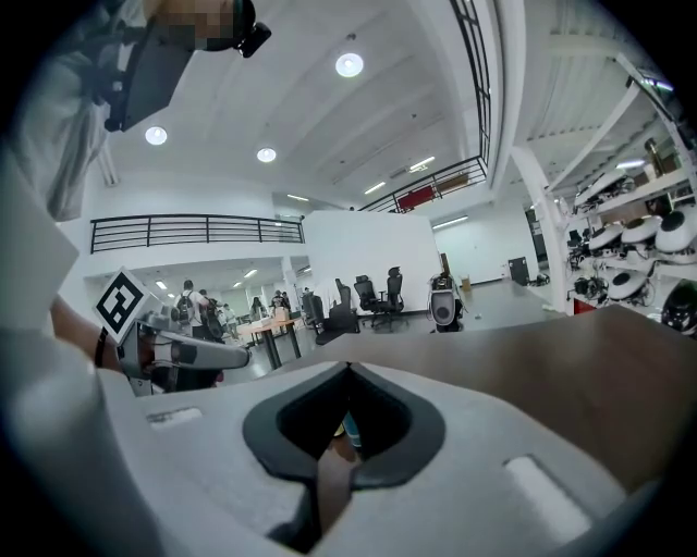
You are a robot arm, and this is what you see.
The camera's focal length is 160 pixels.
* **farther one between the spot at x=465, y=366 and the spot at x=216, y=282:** The spot at x=216, y=282
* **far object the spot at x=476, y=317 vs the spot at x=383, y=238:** The spot at x=383, y=238
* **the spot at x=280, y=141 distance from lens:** 3.78 meters
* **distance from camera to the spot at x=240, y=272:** 4.68 meters
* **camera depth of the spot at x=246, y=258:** 3.83 meters
